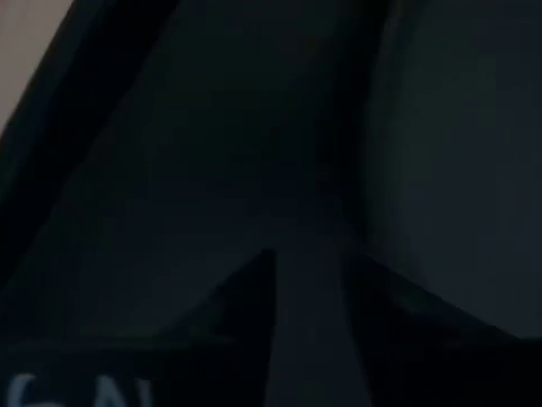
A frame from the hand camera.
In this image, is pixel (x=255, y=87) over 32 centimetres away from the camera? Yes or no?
No.
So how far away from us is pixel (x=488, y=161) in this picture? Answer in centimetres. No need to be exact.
17 centimetres.
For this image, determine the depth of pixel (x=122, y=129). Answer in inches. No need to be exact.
6 inches.
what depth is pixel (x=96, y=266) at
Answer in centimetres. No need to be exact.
18 centimetres.
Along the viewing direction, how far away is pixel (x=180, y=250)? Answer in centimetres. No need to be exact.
18 centimetres.
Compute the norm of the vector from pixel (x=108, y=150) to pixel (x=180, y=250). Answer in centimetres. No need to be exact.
6 centimetres.
